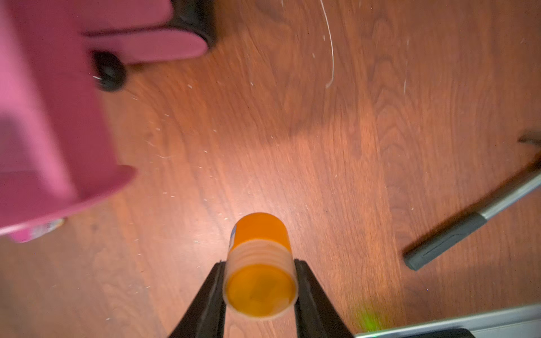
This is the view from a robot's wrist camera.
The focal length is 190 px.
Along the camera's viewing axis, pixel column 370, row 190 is 8in out.
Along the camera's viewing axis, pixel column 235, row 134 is 8in out.
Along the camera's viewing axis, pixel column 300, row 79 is 7in out.
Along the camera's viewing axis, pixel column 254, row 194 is 8in out.
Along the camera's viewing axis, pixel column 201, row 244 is 9in out.
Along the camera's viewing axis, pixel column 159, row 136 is 8in out.
